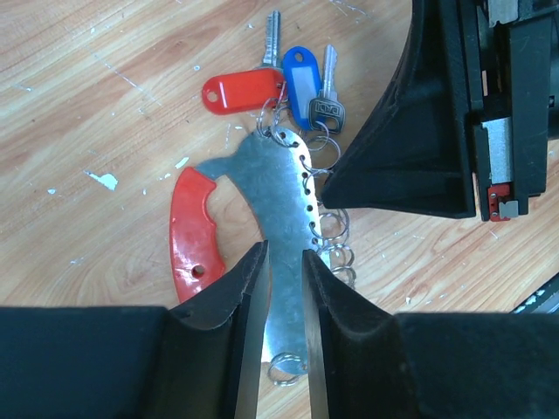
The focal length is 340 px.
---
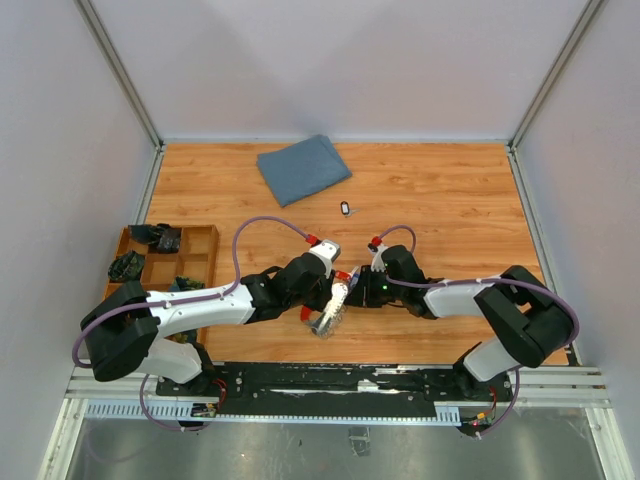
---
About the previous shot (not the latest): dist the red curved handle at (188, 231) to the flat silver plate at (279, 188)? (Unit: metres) 0.059
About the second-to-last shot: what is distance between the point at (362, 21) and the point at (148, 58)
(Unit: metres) 0.130
